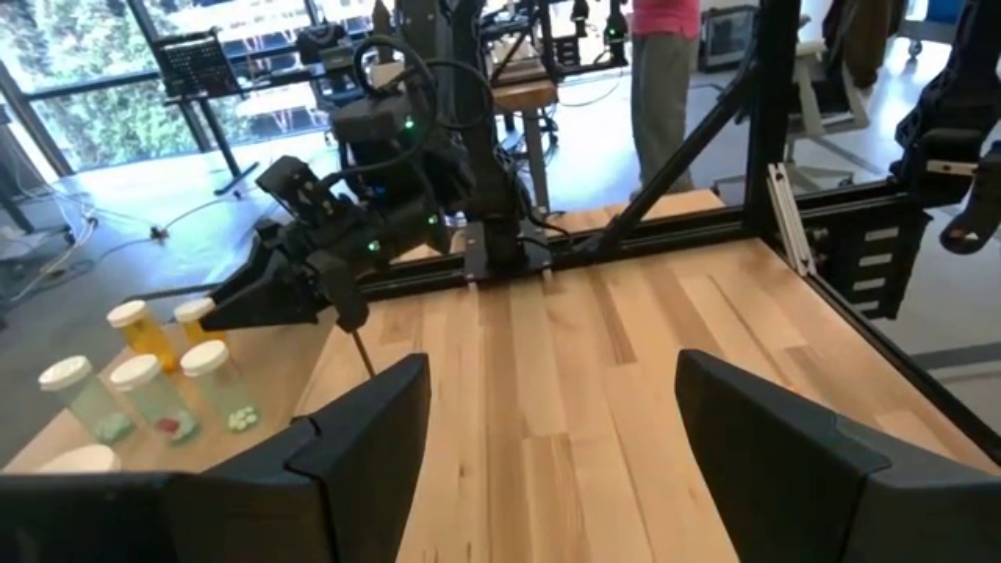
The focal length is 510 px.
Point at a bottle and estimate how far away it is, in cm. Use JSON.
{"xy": [130, 318], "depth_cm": 37.9}
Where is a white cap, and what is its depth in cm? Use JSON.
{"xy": [71, 369], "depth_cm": 32.4}
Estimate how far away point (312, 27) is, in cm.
333.9
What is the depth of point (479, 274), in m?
0.715
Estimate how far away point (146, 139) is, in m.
3.892
